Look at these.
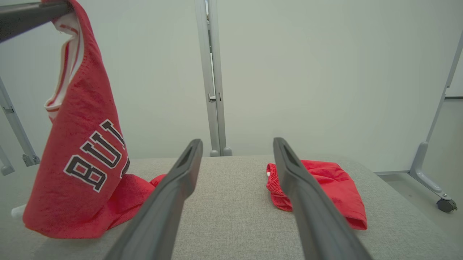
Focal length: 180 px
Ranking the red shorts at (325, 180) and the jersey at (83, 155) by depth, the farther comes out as the red shorts.
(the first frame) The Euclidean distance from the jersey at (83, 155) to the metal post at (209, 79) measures 55.4 cm.
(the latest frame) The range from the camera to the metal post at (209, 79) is 70.2 cm.
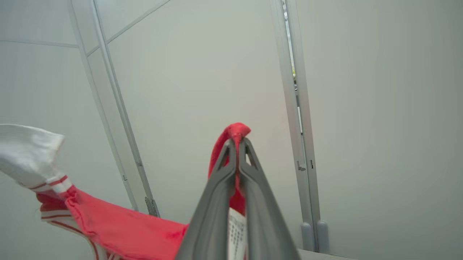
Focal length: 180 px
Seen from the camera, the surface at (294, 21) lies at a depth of 49.3 cm.
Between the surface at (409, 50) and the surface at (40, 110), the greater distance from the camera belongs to the surface at (40, 110).
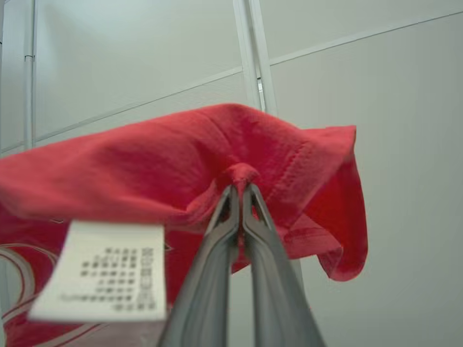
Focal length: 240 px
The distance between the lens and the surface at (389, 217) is 54.3 cm.
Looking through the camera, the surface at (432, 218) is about 51.7 cm away.
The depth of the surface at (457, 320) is 48.3 cm.
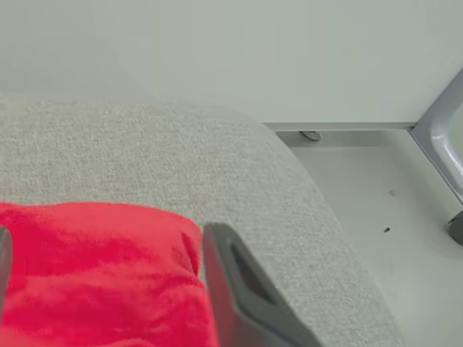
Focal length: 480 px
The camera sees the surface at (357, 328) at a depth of 26.0 cm.
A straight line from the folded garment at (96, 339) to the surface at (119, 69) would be 53.4 cm long.
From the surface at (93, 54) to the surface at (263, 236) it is 43.4 cm.
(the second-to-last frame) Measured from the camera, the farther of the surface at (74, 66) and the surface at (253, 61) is the surface at (74, 66).
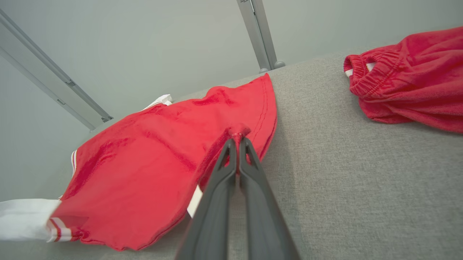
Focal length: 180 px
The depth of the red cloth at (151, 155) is 28.4 cm.
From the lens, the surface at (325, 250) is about 12.9 cm away.
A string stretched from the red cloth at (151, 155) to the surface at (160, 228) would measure 13.2 cm.
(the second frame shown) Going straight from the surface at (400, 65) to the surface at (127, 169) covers 125.9 cm.
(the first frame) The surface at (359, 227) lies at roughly 24.9 cm from the camera.
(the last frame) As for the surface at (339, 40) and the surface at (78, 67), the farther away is the surface at (78, 67).
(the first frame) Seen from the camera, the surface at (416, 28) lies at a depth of 61.1 cm.
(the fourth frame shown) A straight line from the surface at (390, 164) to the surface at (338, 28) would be 29.6 cm long.
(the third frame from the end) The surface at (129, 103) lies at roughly 77.3 cm from the camera.
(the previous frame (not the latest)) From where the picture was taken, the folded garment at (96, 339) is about 15.5 cm away.
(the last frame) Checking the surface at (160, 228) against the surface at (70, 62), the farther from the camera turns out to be the surface at (70, 62).
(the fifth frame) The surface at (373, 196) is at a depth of 13.8 cm.
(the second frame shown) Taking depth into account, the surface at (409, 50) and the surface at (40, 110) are 122.3 cm apart.
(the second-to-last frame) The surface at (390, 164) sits 91.9 cm from the camera.
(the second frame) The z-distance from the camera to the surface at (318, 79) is 51.1 cm.
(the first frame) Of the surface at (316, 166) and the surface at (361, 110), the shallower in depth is the surface at (316, 166).
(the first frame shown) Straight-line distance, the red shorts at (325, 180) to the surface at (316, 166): 4.3 cm.
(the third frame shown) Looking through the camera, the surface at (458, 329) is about 48.0 cm away.
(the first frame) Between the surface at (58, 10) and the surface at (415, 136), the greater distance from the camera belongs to the surface at (415, 136).
